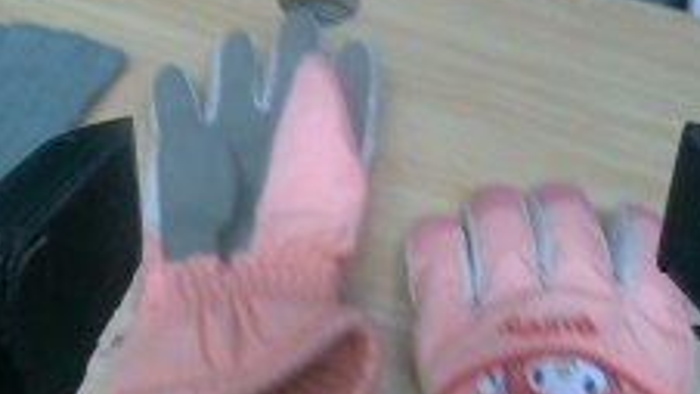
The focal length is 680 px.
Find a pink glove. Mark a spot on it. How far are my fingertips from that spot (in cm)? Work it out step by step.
Where the fingertips would meet: at (386, 165), depth ≈ 11.2 cm
Pink glove: at (555, 339), depth ≈ 23.7 cm
Ahead = object depth - fingertip depth = 23.7 - 11.2 = 12.5 cm
Right of the fingertips ≈ 7.0 cm
Down from the fingertips ≈ 6.9 cm
Distance = √(ahead² + right² + down²) = √(12.5² + 7.0² + 6.9²) = 15.9 cm
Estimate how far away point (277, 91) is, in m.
0.326
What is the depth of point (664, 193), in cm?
33.7
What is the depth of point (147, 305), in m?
0.247
